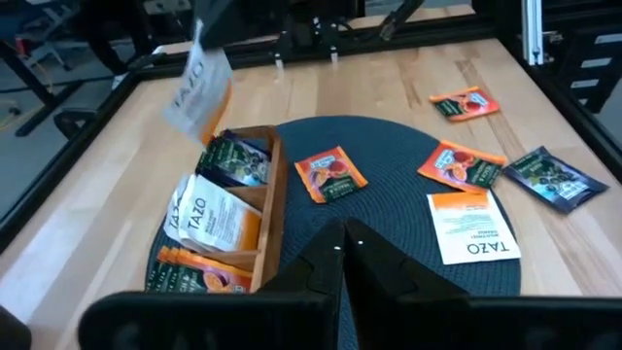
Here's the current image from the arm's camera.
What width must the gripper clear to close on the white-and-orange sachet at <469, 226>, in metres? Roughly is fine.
about 0.07 m
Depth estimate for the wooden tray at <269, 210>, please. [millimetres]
about 306 mm
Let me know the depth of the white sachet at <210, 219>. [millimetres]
about 293 mm
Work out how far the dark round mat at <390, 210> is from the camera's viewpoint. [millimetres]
about 340 mm
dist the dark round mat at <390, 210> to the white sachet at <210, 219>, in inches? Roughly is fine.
about 7 in
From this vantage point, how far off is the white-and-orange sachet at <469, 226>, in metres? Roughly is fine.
about 0.31 m
